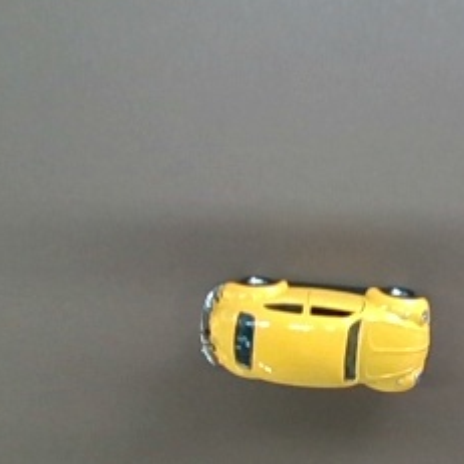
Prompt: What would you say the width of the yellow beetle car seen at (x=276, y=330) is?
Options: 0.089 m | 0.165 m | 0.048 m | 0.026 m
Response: 0.048 m

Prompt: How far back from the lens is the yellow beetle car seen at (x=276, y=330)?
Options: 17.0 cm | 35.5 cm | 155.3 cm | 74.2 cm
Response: 35.5 cm

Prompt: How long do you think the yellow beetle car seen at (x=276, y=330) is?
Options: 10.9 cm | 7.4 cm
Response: 10.9 cm

